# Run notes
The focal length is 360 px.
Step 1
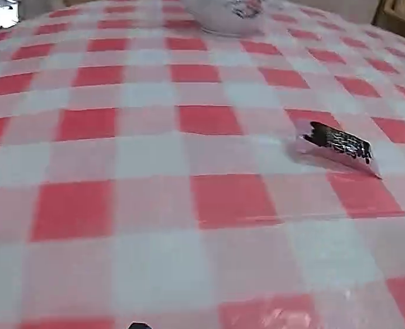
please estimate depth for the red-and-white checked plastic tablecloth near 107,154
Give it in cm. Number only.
28.3
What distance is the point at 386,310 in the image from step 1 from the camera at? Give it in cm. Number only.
18.3
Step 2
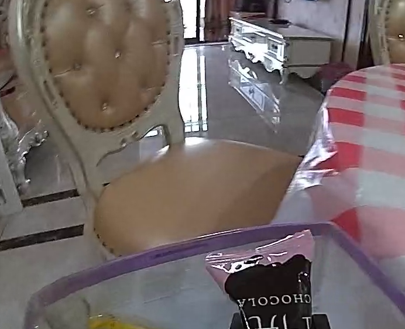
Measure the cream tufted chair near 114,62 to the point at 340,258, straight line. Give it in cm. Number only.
72.3
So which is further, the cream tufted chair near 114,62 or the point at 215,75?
point at 215,75
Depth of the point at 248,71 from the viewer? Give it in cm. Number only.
371.7
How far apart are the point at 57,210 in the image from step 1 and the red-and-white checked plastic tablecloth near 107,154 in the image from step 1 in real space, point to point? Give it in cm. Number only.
6.8
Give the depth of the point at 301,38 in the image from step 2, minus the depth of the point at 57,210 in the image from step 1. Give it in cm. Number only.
263.9
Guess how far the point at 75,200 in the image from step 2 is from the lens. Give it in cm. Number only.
165.5
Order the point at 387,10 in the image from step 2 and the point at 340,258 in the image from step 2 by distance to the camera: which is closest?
point at 340,258 in the image from step 2
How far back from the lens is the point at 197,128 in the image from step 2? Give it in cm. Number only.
251.5
